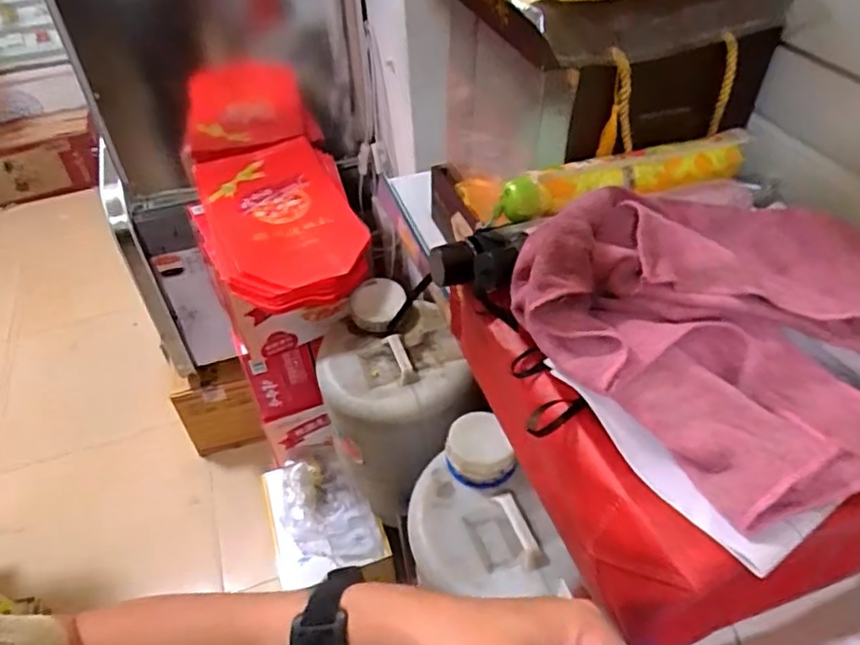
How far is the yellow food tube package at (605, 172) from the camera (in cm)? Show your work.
Edge pixels: (465, 205), (742, 153)
Actual size ≈ 25.9 cm
Apparent size = √((742 − 465)² + (205 − 153)²) = 282 px
Focal length ≈ 630 px
Depth = focal length × actual size ÷ apparent size = 630 × 25.9 ÷ 282 = 57.9 cm
